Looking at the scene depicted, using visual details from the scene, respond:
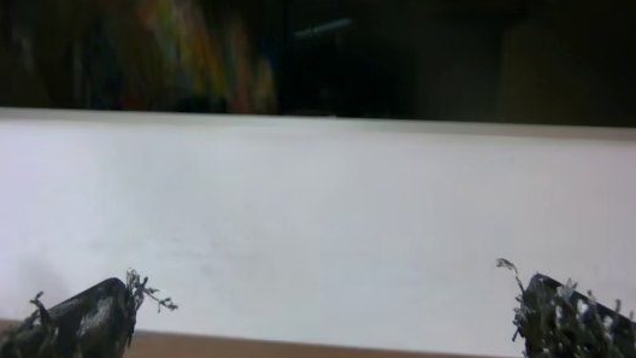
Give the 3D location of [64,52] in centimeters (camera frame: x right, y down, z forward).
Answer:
(-44.3, -22.1, 67.3)

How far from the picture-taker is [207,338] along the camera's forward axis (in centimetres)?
65.2

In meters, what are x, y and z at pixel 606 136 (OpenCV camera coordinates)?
(0.448, -0.065, 0.603)

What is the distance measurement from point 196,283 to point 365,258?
28.9 centimetres

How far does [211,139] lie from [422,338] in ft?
1.575

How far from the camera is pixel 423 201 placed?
0.629 metres

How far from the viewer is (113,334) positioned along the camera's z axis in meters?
0.083

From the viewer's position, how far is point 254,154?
25.24 inches

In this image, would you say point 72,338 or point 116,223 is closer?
point 72,338

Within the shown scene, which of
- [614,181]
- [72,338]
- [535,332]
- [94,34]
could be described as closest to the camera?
[72,338]

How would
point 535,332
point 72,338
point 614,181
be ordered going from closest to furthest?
point 72,338
point 535,332
point 614,181

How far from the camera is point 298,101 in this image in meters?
0.654

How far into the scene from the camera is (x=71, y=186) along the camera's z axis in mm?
667

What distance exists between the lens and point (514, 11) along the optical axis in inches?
24.28

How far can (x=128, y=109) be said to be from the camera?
0.674 metres

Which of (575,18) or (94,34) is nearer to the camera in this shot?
(575,18)

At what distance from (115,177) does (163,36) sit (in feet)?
0.831

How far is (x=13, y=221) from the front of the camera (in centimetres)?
68.1

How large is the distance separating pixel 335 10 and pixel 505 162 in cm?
36.6

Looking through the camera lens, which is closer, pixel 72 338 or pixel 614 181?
pixel 72 338

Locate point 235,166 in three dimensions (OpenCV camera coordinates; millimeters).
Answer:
(-136, -20, 645)

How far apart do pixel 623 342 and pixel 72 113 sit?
772 millimetres

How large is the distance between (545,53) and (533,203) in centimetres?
23.9
